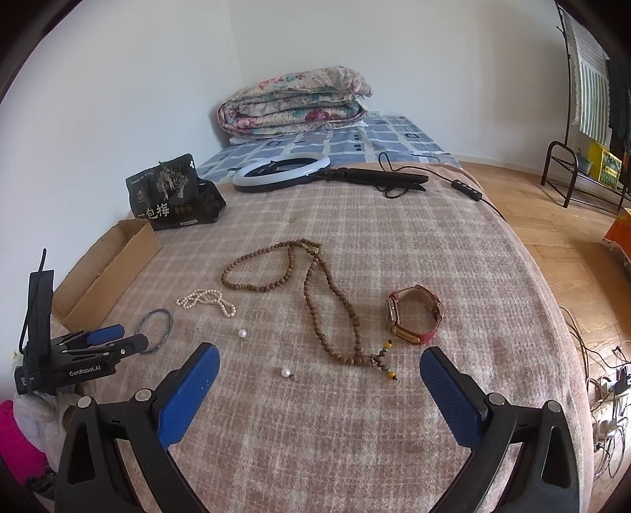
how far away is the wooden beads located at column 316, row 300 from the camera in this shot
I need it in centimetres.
25.9 centimetres.
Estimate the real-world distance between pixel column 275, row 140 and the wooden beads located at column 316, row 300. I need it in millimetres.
961 millimetres.
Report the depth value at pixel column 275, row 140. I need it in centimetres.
96.2 centimetres.
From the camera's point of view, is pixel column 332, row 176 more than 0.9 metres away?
No.
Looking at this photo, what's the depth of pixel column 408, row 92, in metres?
1.129 metres.
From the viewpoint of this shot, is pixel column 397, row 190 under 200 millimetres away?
No.
